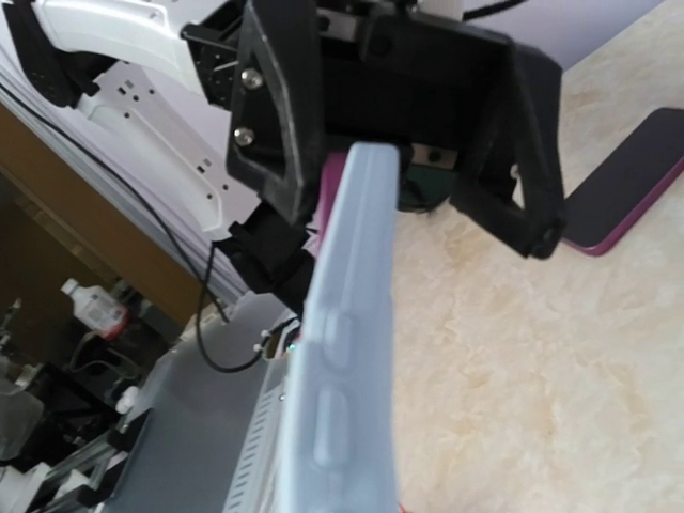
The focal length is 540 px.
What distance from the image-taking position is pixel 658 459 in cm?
22.7

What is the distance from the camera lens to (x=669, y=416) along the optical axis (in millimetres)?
238

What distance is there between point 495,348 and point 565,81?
0.367m

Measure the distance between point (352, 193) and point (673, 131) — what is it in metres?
0.371

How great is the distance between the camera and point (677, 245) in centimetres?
30.6

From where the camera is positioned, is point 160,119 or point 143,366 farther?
point 143,366

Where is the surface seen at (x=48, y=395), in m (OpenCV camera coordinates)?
(-1.820, 0.879, 3.149)

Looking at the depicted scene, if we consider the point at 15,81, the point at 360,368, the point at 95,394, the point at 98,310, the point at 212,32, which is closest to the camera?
the point at 360,368

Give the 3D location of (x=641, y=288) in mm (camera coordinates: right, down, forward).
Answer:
(186, 19, 306)

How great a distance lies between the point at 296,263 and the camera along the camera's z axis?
577mm

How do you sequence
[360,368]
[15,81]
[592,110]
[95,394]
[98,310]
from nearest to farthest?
1. [360,368]
2. [592,110]
3. [15,81]
4. [98,310]
5. [95,394]

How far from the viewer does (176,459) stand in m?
0.624

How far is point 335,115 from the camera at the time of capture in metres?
0.203

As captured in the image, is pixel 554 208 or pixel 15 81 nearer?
pixel 554 208

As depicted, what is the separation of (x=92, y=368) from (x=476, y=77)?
11.302 feet

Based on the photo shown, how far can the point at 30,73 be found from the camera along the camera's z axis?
1.428 feet

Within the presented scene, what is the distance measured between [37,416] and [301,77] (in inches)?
115.24

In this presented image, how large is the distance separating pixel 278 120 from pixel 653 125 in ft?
1.139

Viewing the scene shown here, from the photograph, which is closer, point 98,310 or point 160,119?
point 160,119

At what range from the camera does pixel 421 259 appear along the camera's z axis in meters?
0.546

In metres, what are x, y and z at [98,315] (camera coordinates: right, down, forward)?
(-0.440, 0.109, 0.958)

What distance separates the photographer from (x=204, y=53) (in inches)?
12.03
